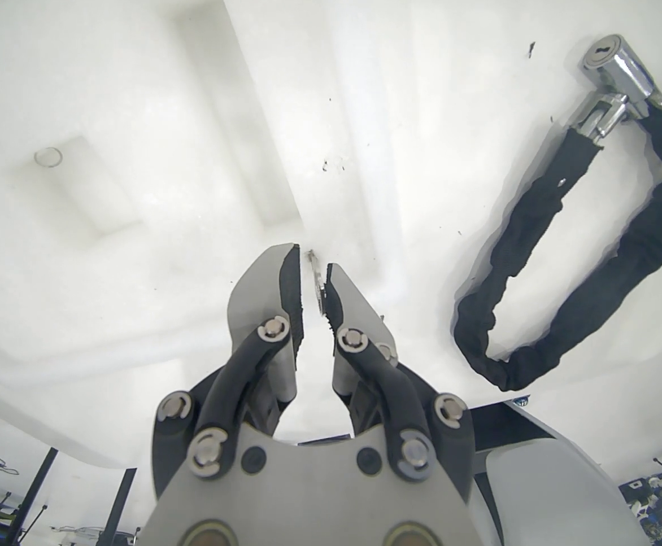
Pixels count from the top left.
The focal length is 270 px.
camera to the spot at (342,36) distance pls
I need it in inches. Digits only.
3.3

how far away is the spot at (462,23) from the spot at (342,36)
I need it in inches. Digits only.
2.8

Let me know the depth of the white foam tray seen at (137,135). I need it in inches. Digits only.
3.7

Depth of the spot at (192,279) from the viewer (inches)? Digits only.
5.4

